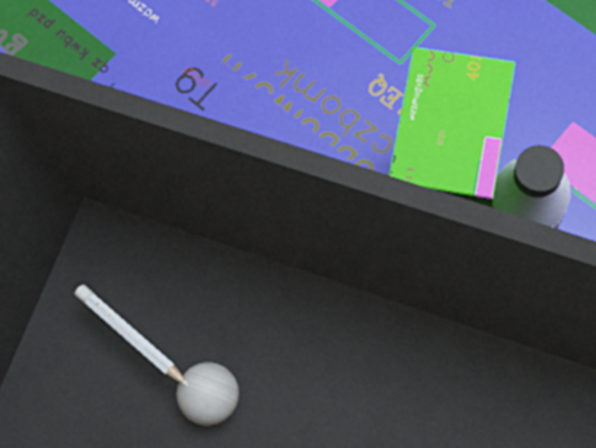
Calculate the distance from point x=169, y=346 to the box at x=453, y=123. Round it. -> Close to 28 cm.
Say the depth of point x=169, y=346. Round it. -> The depth is 83 cm.
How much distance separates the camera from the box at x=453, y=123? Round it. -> Maybe 68 cm.
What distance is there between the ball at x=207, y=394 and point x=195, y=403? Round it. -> Just about 1 cm.
